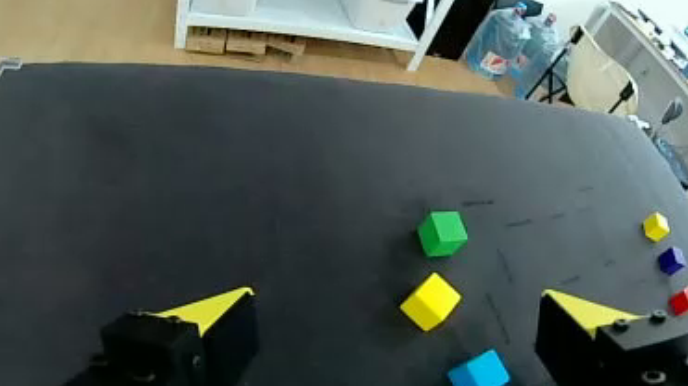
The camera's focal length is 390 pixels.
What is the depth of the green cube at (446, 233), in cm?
34.8
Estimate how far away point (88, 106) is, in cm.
28.1
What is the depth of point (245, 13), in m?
1.411
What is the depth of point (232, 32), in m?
1.502
